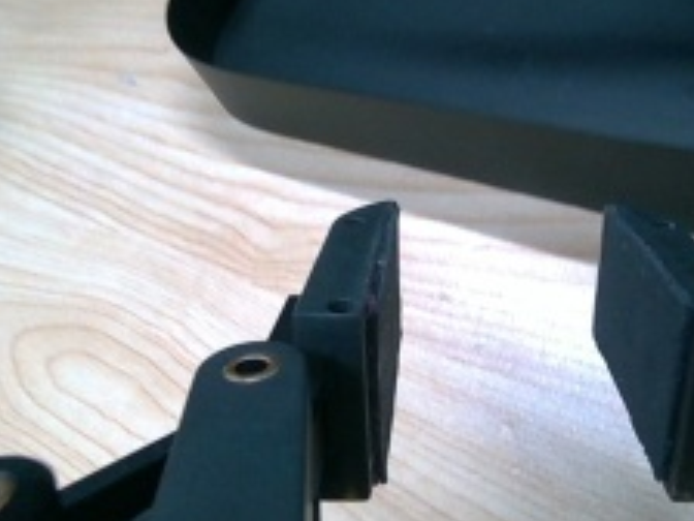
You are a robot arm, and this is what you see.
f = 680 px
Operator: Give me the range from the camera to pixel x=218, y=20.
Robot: 0.286 meters
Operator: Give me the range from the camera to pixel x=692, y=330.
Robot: 0.069 meters
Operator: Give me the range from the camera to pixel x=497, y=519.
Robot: 0.129 meters
